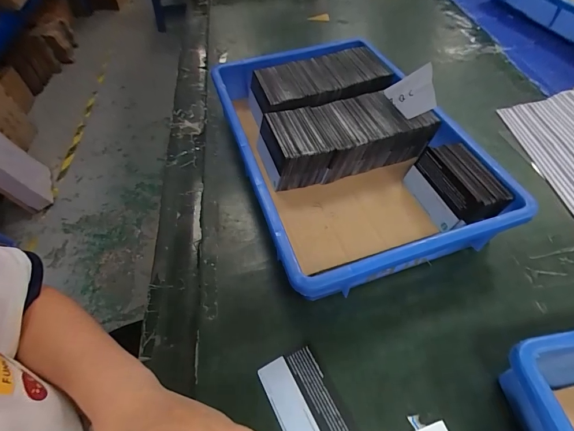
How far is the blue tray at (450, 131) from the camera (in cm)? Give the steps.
Edge pixels: (327, 42), (411, 267)
Physical size ≈ 29.5 cm
Size in pixels = √((411 − 327)² + (267 − 42)²) = 240 px
Focal length ≈ 320 px
Depth = focal length × physical size / size in pixels = 320 × 29.5 / 240 = 39.3 cm
